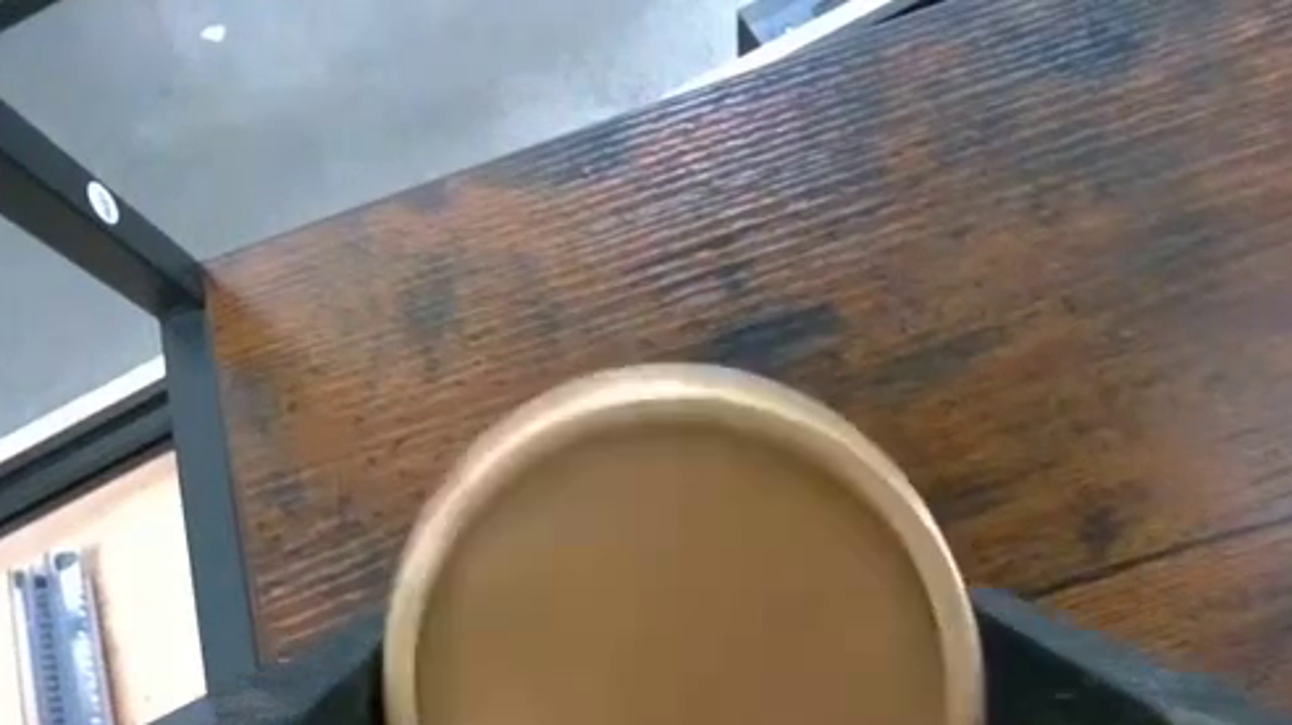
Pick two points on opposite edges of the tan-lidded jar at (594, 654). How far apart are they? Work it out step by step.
Real size ≈ 5.9 cm
Edge pixels: (387, 654), (978, 654)
Size in the image = 978 - 387 = 591 px
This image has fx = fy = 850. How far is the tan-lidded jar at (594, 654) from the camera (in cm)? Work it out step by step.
Depth = focal length * real size / size in the image = 850 * 5.9 / 591 = 8.5 cm
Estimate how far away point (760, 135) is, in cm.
22.3
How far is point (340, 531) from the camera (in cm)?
21.3
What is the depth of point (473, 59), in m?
1.37
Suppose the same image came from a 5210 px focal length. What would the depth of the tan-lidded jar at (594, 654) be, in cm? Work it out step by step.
Depth = focal length * real size / size in the image = 5210 * 5.9 / 591 = 52.0 cm
